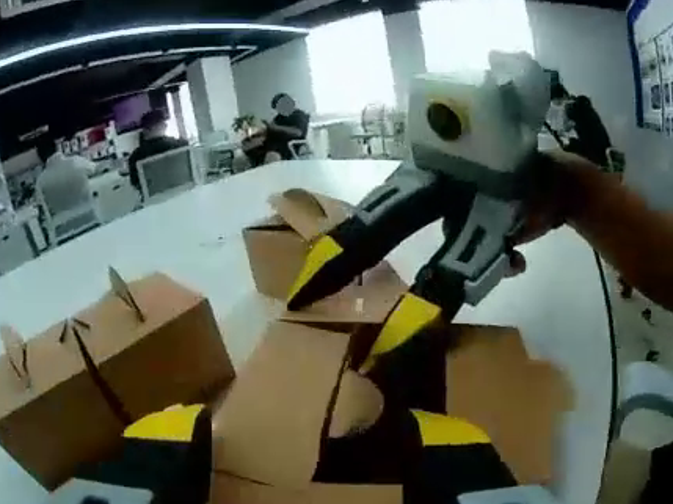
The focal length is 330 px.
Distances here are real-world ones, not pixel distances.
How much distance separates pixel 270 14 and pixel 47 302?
16.277 ft

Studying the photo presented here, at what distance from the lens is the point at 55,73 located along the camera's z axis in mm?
2709

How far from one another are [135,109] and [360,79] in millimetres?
3260

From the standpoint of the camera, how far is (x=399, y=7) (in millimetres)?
3672

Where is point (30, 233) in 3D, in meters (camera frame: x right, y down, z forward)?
(-2.726, -0.204, 2.020)

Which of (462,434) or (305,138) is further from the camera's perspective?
(305,138)

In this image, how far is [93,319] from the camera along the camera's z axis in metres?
0.20

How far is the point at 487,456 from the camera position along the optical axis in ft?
0.24

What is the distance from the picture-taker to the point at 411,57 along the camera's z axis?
13.012 feet

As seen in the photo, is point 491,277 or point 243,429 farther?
point 491,277

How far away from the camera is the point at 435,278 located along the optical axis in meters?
0.17

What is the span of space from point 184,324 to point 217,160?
4.25 meters

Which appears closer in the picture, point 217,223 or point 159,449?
point 159,449

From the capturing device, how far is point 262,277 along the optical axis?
1.212ft

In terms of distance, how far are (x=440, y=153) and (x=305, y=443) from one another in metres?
0.17

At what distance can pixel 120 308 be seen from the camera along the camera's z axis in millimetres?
206

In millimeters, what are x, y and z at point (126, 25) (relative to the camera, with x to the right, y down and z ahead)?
(-2274, -2627, 2523)

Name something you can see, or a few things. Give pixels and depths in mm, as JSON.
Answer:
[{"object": "opened brown paper box", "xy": [275, 399], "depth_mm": 134}, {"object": "white table", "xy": [167, 236], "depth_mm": 635}]
